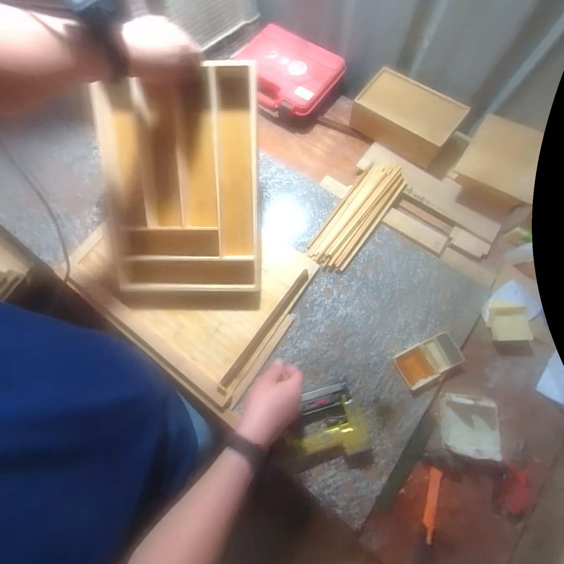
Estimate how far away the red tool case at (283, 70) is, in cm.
75.5
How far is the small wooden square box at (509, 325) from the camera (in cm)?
57.4
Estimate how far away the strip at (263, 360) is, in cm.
57.5
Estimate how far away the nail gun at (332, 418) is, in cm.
53.4
